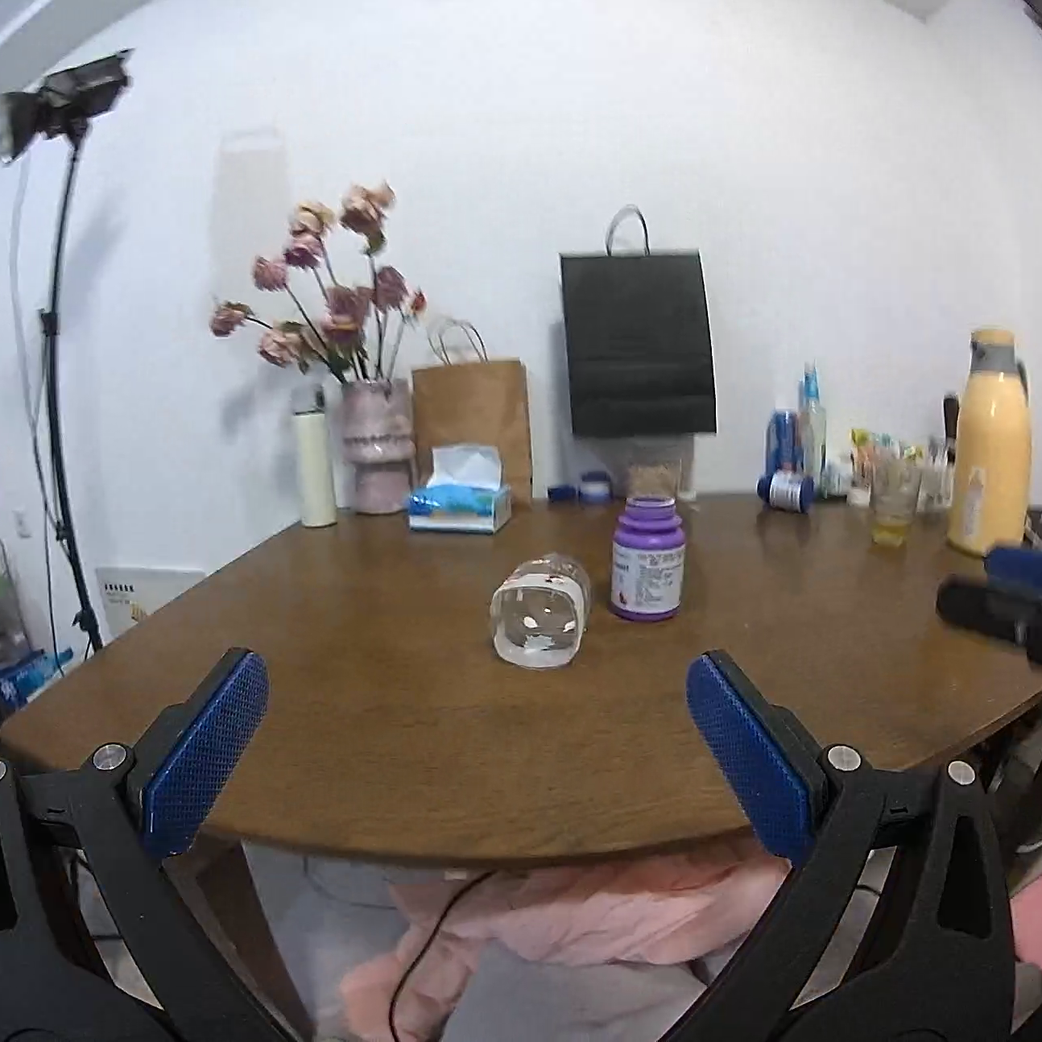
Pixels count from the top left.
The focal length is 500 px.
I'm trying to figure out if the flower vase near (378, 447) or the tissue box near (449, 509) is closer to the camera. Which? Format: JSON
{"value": "tissue box"}
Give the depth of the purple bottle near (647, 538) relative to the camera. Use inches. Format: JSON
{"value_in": 15.1}
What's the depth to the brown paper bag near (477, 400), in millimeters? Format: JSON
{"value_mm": 870}
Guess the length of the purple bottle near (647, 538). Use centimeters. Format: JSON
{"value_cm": 10.4}
